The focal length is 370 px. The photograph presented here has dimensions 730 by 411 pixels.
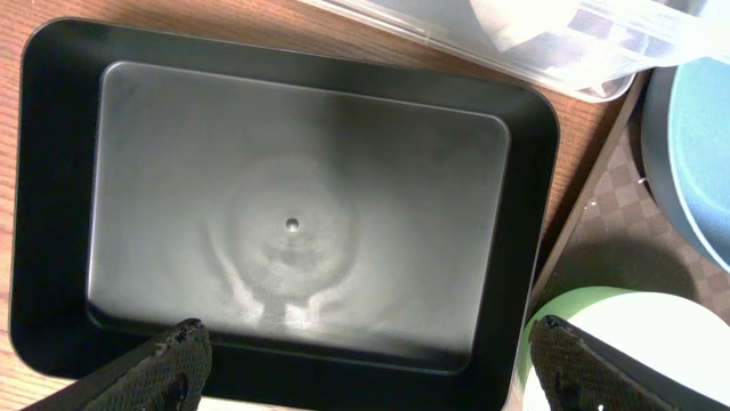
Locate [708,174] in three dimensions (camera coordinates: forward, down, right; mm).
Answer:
(224, -20, 208)

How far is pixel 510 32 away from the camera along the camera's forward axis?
0.196 meters

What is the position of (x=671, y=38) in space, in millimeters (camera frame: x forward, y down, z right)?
(133, -61, 110)

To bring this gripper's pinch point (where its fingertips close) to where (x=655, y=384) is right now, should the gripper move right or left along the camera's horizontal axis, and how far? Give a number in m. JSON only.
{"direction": "right", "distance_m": 0.048}

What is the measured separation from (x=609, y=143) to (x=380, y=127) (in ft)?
0.440

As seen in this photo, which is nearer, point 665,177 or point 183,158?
point 665,177

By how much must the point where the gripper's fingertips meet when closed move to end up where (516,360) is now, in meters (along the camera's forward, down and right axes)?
(0.106, 0.050, 0.082)

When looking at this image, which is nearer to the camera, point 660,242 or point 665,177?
point 665,177

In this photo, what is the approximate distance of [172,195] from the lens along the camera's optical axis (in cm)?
22.7

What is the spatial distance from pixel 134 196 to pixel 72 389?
0.194 m

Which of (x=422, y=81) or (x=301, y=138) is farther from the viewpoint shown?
(x=301, y=138)

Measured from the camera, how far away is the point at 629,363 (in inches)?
2.58

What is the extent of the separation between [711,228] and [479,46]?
180 mm

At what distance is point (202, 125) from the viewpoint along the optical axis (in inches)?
8.79

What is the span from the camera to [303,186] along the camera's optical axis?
22.7cm

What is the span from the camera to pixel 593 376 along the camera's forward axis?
6.5 cm

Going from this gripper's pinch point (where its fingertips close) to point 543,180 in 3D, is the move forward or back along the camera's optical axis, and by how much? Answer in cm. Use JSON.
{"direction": "forward", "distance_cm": 10.0}

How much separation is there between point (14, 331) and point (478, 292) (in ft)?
0.852

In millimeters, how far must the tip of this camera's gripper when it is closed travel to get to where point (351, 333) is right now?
150

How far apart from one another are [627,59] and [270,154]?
0.620ft

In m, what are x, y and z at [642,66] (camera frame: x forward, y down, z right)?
(0.164, -0.062, 0.123)

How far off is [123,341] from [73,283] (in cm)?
4.7

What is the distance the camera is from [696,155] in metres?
0.223

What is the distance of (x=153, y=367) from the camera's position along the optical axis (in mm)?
75

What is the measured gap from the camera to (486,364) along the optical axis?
8.81 inches
